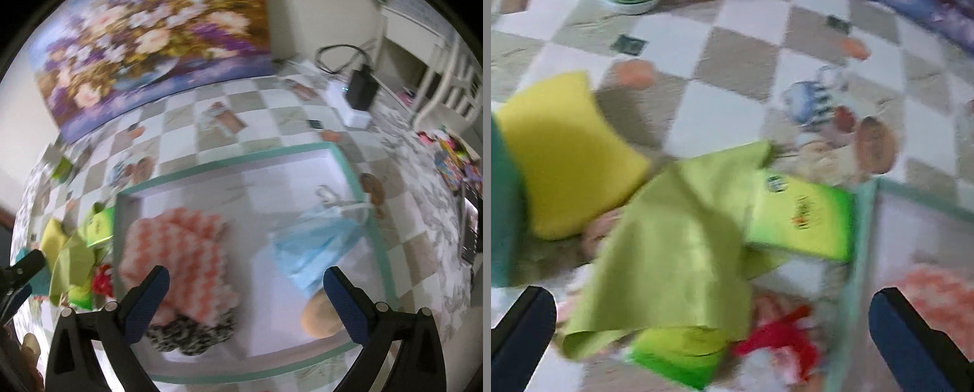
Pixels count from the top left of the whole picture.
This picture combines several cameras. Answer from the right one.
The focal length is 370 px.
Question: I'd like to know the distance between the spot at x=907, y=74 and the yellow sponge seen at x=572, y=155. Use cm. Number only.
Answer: 31.3

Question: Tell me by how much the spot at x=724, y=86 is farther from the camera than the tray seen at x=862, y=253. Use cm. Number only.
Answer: 6.2

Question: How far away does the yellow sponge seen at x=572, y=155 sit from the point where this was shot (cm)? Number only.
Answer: 19.9

